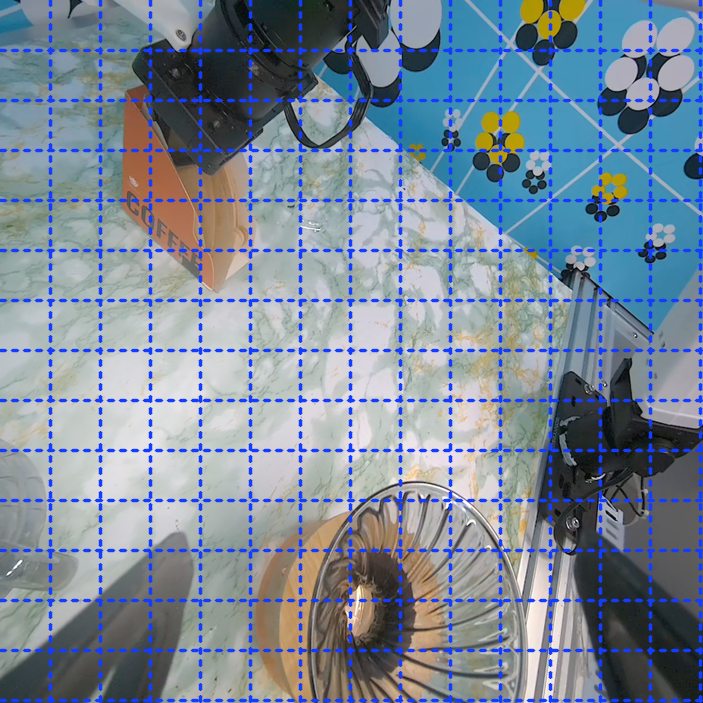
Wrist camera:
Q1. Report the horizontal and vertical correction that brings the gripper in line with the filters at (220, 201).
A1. Translate 13.2 cm to the left and 2.6 cm up.

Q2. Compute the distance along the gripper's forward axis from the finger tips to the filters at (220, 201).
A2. 28.3 cm ahead.

